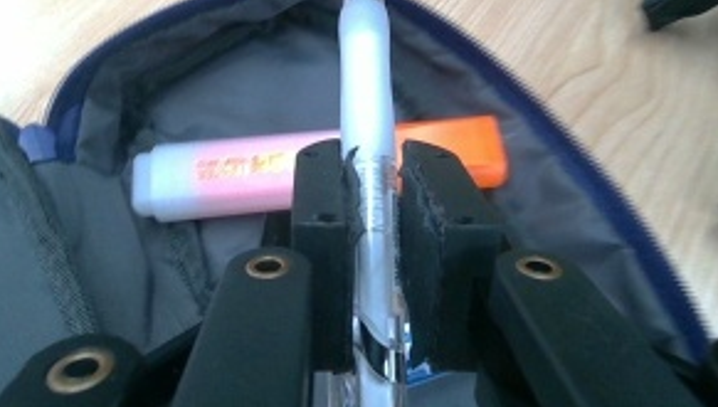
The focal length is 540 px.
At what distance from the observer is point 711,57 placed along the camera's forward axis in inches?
9.64

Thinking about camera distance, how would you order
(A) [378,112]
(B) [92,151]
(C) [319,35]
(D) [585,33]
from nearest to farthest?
(A) [378,112]
(B) [92,151]
(C) [319,35]
(D) [585,33]

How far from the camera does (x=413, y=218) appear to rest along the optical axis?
0.097 m

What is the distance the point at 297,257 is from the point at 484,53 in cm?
13.6

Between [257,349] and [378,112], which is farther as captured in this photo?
[378,112]

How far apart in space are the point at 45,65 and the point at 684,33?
280mm

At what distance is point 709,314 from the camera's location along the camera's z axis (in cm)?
19.3

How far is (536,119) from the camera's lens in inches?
7.42

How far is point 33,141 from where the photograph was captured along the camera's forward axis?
155 millimetres

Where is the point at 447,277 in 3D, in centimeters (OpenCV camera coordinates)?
(1.3, 1.1, 8.3)

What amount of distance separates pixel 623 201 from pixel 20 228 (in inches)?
7.09

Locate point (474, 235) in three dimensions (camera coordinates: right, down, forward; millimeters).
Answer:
(17, 5, 82)

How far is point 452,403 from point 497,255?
97 mm

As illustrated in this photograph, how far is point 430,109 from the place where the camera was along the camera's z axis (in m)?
0.200

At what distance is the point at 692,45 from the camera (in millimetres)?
247

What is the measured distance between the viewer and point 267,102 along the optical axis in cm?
19.7

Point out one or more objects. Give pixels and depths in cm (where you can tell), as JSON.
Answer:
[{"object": "orange-capped highlighter", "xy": [243, 173], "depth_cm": 16.9}, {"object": "clear pen", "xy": [366, 131]}]

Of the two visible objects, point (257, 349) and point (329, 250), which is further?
point (329, 250)
